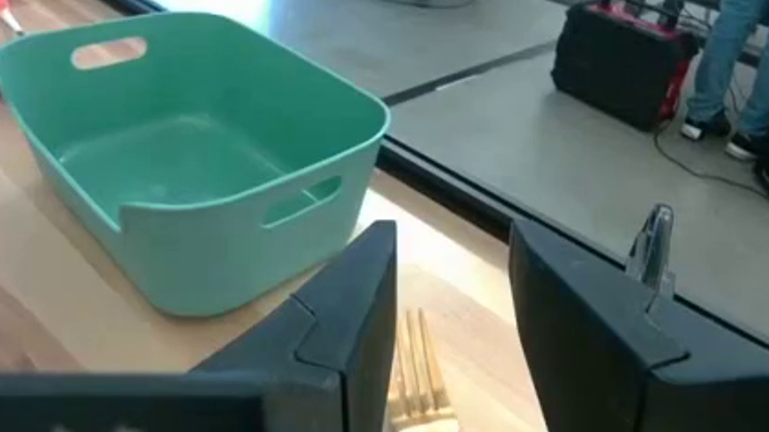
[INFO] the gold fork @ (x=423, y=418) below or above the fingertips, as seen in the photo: below
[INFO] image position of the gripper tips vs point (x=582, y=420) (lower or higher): higher
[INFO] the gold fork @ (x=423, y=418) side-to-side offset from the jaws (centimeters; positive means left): +0.5
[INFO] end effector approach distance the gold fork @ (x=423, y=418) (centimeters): 9.6
